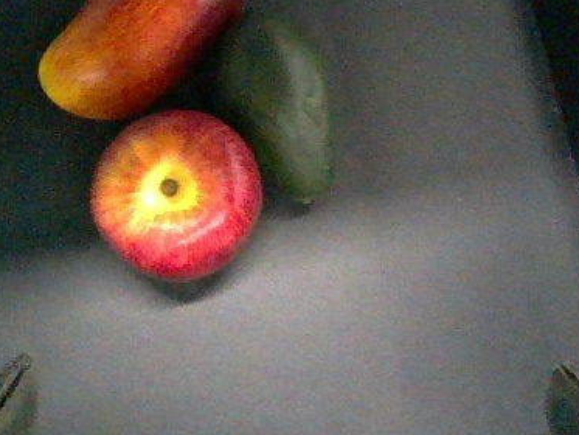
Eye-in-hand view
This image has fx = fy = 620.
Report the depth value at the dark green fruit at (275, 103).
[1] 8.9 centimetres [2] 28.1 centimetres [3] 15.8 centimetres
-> 2
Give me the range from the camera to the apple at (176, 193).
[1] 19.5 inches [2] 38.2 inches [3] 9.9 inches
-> 3
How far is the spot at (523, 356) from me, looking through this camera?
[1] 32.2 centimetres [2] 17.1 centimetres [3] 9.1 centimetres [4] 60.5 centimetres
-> 1
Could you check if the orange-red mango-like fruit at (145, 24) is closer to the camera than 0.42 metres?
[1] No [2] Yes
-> 2
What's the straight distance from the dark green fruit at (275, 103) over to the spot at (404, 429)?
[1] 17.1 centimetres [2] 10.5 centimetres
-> 1
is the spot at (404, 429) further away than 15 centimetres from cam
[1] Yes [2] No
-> 1
